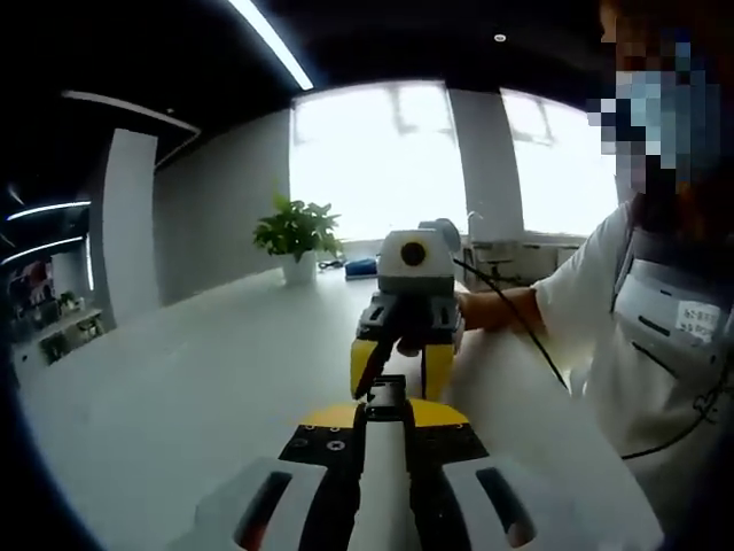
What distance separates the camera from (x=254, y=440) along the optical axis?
172 mm

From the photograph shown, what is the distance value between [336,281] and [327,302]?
30.9 centimetres

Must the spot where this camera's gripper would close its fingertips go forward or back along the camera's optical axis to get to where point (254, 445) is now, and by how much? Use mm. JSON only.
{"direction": "forward", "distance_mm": 41}

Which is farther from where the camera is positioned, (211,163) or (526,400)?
(211,163)

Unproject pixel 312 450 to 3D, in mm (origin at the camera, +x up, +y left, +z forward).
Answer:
(-53, 22, 66)

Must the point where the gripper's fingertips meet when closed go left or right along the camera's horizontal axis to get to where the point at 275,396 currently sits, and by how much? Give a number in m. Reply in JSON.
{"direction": "left", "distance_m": 0.116}

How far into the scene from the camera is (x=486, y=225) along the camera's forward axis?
218.5 centimetres

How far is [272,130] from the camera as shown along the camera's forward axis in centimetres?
225.5

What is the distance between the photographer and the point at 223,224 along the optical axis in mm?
2597

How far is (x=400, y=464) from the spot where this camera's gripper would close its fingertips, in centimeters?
8.8

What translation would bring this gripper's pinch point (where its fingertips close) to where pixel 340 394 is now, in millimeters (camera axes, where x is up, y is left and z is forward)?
(-65, 40, 124)

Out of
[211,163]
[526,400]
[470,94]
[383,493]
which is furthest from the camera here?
[211,163]

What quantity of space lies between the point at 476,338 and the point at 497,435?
8.09 inches

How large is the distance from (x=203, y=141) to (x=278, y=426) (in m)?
4.009

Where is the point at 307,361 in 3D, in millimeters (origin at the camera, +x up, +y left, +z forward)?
(-103, 101, 330)

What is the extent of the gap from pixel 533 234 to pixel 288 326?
2.525 metres

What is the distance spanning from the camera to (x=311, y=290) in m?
0.818

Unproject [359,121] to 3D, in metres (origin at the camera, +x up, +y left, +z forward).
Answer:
(1.818, 0.205, 2.172)

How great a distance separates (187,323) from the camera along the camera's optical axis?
1.744ft

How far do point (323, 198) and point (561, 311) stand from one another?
2485 mm

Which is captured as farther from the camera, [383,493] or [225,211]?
[225,211]

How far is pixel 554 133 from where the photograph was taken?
1.826 metres

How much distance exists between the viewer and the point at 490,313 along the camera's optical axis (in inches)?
14.03

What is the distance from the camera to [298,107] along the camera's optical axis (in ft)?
7.147

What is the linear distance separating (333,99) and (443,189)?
1.660 meters

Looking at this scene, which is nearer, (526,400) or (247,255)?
(526,400)

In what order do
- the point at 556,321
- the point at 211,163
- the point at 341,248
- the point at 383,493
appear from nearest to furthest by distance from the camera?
the point at 383,493 < the point at 556,321 < the point at 341,248 < the point at 211,163
